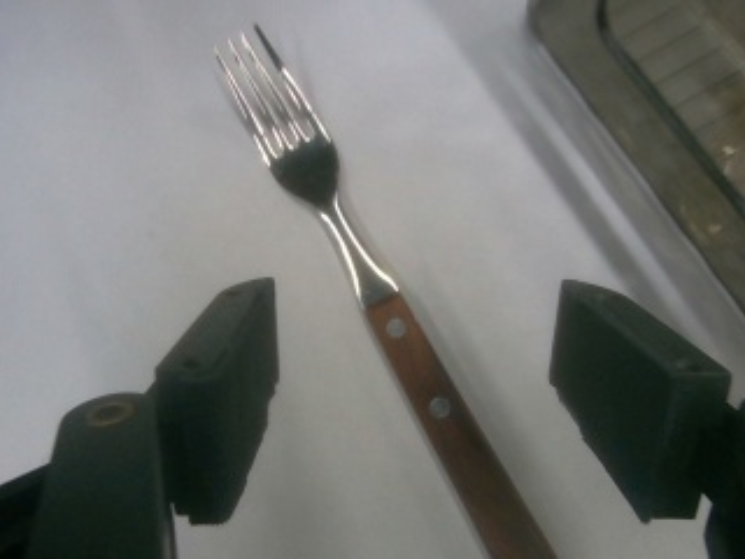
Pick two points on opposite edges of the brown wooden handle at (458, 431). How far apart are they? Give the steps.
Actual span ≈ 1.5 cm
Opposite edges: (433, 447), (475, 422)
Apparent span = √((475 - 433)² + (447 - 422)²) = 49 px
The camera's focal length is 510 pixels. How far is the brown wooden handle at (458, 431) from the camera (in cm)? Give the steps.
Depth = focal length · actual span / apparent span = 510 · 1.5 / 49 = 15.6 cm
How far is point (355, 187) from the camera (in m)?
0.178
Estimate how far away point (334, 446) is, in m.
0.160
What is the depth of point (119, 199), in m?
0.190
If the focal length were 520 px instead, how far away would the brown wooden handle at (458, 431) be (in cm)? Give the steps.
Depth = focal length · actual span / apparent span = 520 · 1.5 / 49 = 15.9 cm
